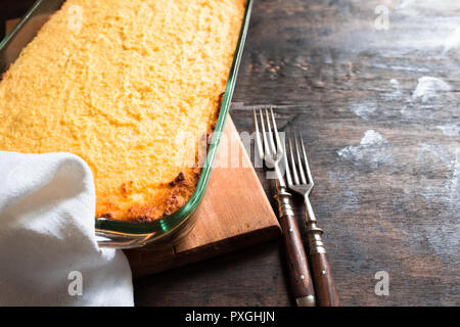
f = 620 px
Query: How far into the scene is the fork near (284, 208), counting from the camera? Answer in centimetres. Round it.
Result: Maybe 59 cm.
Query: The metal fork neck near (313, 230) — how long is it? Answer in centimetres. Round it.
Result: My estimate is 5 cm.
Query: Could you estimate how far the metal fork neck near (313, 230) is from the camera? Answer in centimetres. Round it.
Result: The camera is 58 cm from the metal fork neck near (313, 230).
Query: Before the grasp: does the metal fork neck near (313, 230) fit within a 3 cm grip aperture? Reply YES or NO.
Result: YES
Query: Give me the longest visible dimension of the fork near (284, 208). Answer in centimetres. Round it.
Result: I'd guess 18 cm.
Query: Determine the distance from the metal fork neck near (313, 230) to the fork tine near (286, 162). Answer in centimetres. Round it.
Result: It's about 9 cm.
